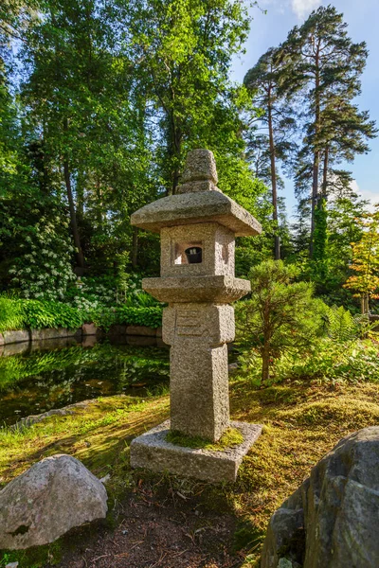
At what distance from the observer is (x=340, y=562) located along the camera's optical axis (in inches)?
37.3

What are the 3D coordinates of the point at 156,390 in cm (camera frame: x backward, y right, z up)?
(-611, -62, -202)

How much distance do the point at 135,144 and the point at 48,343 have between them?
7.41m

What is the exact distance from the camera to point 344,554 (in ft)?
3.11

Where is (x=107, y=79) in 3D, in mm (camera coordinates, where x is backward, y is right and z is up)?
(-11539, -2930, 7334)

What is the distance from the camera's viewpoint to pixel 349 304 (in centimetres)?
1387

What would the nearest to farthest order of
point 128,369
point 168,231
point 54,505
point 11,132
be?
1. point 54,505
2. point 168,231
3. point 128,369
4. point 11,132

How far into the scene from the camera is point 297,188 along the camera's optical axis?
22141mm

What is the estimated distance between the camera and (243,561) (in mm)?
1791

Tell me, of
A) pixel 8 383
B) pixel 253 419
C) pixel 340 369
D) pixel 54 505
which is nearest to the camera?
pixel 54 505

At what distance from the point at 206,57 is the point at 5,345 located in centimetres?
1146

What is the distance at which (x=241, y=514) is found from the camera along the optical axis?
2.13m

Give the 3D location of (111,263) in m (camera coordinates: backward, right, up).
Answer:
(-16.59, -4.02, 1.05)

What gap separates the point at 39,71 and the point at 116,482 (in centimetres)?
1379

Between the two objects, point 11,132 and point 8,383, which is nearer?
point 8,383

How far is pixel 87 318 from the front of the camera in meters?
12.5

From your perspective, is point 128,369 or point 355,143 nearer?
point 128,369

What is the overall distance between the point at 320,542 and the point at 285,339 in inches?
129

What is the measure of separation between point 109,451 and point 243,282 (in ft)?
6.81

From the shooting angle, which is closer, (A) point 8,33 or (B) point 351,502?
(B) point 351,502

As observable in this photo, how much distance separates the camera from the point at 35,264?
13.1m

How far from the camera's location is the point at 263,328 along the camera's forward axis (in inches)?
167

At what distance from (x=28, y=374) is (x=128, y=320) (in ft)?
17.6
